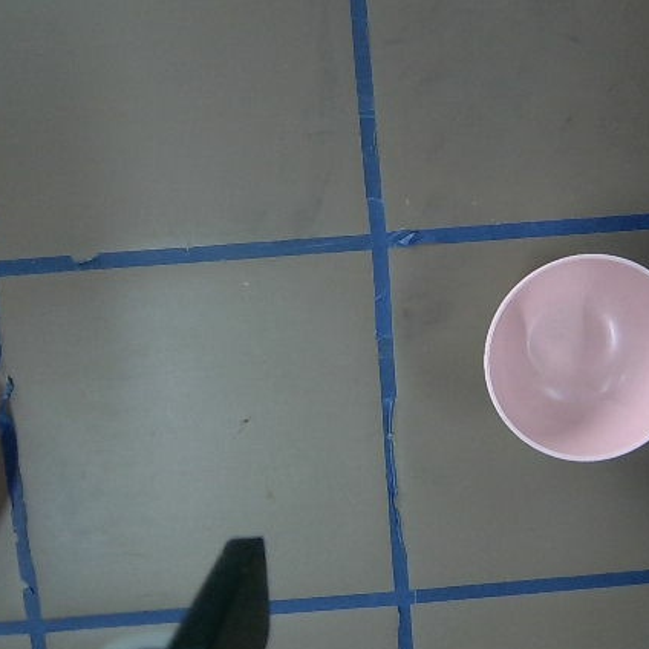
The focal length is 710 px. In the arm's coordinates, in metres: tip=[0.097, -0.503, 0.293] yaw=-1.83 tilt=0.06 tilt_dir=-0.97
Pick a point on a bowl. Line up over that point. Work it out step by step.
Bowl: at (590, 358)
Where the gripper would land: (431, 359)
Offset right in the picture ≈ 0.100 m
Offset up in the picture ≈ -0.001 m
Picture right, in the arm's axes = (cos(yaw), sin(yaw)) = (cos(-1.83), sin(-1.83)) = (-0.256, -0.967)
Picture up, in the arm's axes = (-sin(yaw), cos(yaw)) = (0.967, -0.256)
Move = offset right * picture right + offset up * picture up = 0.100 * (-0.256, -0.967) + (-0.001) * (0.967, -0.256) = (-0.027, -0.096) m
Goal = tip + move = (0.097, -0.503) + (-0.027, -0.096) = (0.070, -0.599) m
Distance to move = sqrt((-0.027)^2 + (-0.096)^2) = 0.100 m
Lined up already (within 0.02 m)? 0.100 >= 0.02, so no
